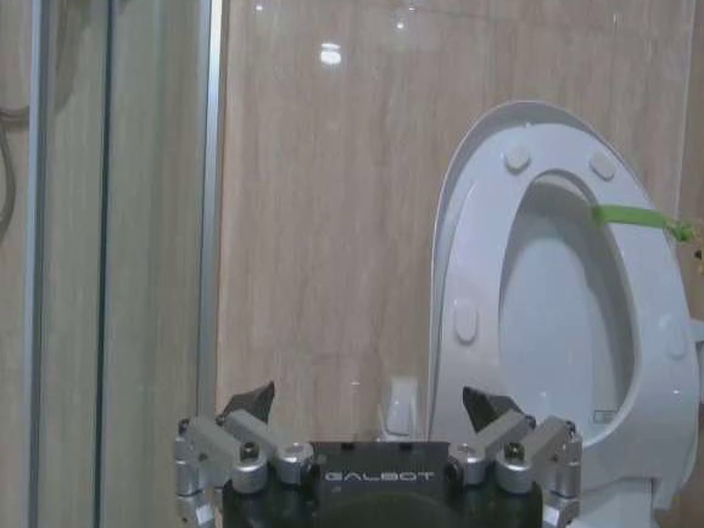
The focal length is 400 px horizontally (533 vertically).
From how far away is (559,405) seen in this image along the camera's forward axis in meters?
0.609

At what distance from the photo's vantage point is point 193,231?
826mm

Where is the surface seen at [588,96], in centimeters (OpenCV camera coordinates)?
(56.0, -29.8, 93.9)

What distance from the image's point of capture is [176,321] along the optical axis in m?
0.801

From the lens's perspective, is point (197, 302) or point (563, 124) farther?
point (197, 302)

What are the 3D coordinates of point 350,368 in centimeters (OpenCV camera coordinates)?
(-0.7, 17.3, 87.9)

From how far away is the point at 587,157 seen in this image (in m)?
0.645

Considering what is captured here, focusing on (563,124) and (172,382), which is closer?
(563,124)

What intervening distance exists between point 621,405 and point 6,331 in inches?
46.33

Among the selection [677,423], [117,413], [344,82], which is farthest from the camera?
[344,82]

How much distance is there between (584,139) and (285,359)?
0.654m

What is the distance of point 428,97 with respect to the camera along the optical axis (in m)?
0.914

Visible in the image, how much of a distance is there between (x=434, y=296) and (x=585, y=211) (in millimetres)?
278

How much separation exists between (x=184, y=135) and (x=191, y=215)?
0.121 metres

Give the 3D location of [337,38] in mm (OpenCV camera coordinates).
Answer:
(-34, -383, 903)

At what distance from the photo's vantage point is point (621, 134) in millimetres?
939

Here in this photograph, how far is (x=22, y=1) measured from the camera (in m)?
0.861

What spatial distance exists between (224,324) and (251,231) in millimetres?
162

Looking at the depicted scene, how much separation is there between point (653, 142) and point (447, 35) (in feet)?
1.746

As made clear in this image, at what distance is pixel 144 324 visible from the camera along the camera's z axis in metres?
0.685

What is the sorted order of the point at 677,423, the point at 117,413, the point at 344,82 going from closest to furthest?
the point at 677,423 → the point at 117,413 → the point at 344,82

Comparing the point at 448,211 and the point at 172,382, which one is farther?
the point at 172,382

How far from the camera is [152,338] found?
0.729m
